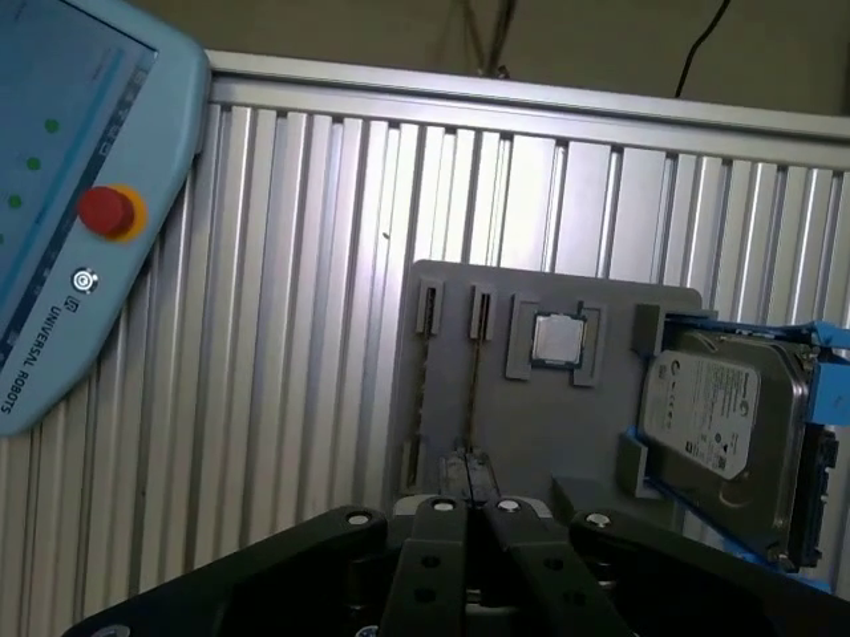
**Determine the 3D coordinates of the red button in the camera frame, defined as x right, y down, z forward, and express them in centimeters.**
(-19.8, -6.9, 31.9)

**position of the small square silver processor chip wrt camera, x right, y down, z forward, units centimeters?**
(9.1, 0.5, 35.6)

